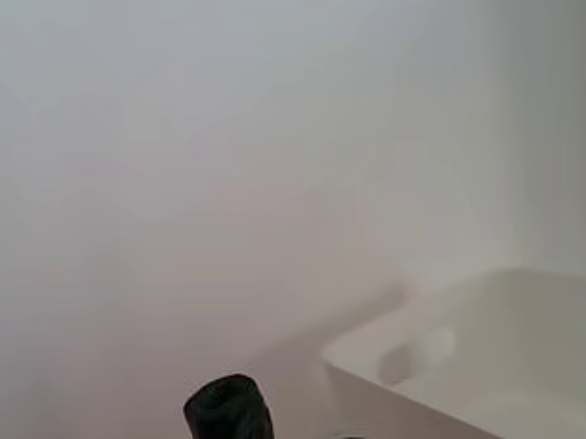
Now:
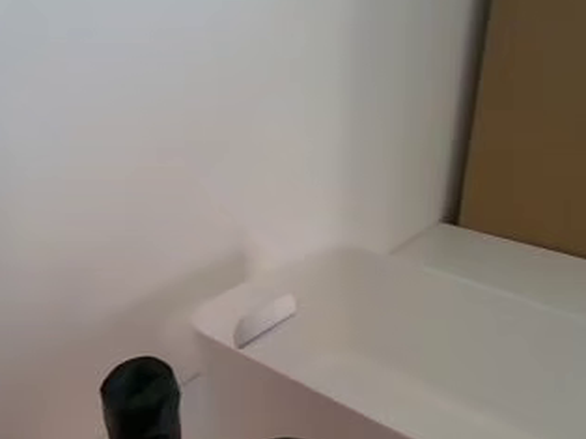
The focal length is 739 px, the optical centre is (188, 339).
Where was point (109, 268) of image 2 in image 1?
[241, 308]
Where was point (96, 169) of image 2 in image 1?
[214, 211]
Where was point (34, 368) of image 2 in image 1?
[170, 408]
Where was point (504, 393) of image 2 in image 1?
out of view
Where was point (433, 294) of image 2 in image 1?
out of view
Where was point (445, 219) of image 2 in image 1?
out of view
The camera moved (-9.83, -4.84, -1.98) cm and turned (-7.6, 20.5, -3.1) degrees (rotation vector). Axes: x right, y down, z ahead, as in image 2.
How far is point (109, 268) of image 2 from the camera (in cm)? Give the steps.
Match in image 1: (241, 308)
Lens distortion: small
Corrected for the turn = (241, 308) rotated by (7.6, -20.5, 3.1) degrees = (-26, 200)
Shift in x = -26 - 109 = -135 px
Pixels from centre = -26 - 188 = -214 px
Depth = (focal length * move right - pixels from centre * move ahead) / shift = (739 * (-9.83) - (-214) * (-1.98)) / (-135) = (-7264.37 - 423.72) / (-135) = -7688.09 / (-135) = 56.9 cm
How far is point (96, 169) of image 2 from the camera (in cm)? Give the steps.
Match in image 1: (214, 211)
Lens distortion: small
Corrected for the turn = (214, 211) rotated by (7.6, -20.5, 3.1) degrees = (-53, 90)
Shift in x = -53 - 96 = -149 px
Pixels from centre = -53 - 188 = -241 px
Depth = (focal length * move right - pixels from centre * move ahead) / shift = (739 * (-9.83) - (-241) * (-1.98)) / (-149) = (-7264.37 - 477.18) / (-149) = -7741.55 / (-149) = 52.0 cm
